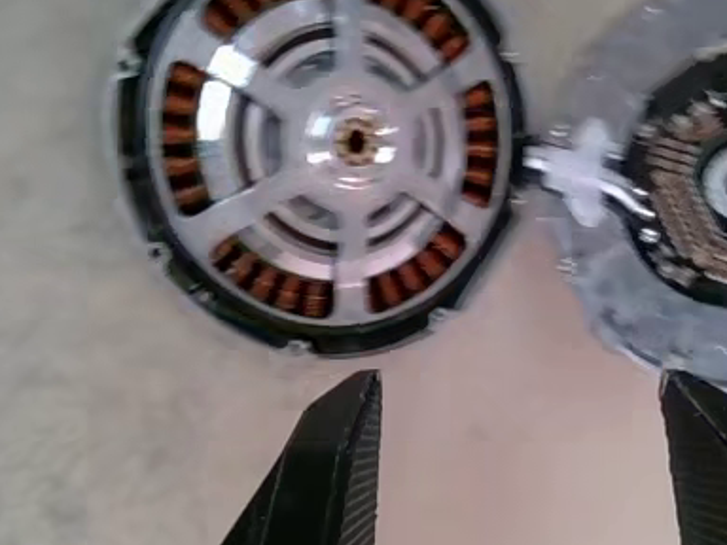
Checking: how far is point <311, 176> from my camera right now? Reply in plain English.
Looking through the camera, point <311, 176> is about 0.153 m away.
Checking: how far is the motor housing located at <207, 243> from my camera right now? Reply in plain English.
Looking through the camera, the motor housing located at <207, 243> is about 0.149 m away.
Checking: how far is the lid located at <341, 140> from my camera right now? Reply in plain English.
Looking through the camera, the lid located at <341, 140> is about 0.154 m away.
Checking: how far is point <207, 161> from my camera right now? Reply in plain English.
Looking through the camera, point <207, 161> is about 0.147 m away.
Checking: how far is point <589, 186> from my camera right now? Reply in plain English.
Looking through the camera, point <589, 186> is about 0.148 m away.
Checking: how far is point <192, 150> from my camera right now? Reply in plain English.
Looking through the camera, point <192, 150> is about 0.147 m away.
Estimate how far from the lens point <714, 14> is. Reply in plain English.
The photo places point <714, 14> at a depth of 0.132 m.
